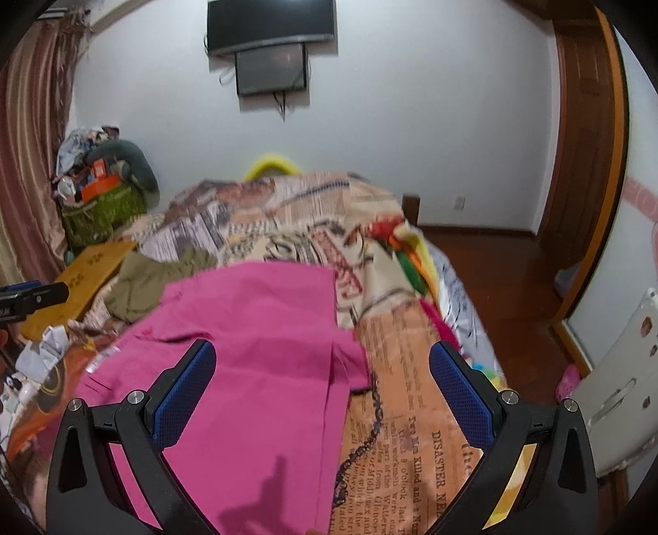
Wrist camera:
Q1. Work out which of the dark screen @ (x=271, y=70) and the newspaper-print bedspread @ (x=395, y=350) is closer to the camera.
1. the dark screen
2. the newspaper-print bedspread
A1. 2

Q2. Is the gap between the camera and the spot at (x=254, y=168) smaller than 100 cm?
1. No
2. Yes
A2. 1

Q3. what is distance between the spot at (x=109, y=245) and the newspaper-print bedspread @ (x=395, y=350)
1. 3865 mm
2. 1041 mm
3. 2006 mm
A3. 2

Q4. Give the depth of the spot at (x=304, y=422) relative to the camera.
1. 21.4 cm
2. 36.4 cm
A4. 1

